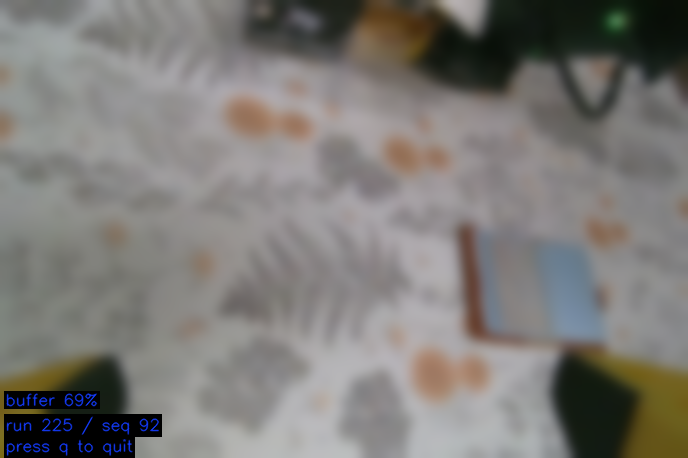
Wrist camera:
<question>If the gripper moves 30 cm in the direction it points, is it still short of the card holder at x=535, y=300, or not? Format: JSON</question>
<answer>{"result": false}</answer>
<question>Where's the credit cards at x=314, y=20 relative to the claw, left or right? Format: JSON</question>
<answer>{"result": "left"}</answer>
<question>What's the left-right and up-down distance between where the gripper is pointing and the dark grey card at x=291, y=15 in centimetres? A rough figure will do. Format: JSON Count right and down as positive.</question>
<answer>{"right_cm": -3, "down_cm": -6}</answer>
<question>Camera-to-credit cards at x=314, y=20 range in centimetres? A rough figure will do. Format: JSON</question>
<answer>{"result_cm": 36}</answer>
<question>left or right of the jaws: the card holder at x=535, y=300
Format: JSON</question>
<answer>{"result": "right"}</answer>
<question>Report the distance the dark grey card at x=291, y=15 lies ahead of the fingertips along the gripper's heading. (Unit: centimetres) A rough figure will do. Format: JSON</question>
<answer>{"result_cm": 31}</answer>
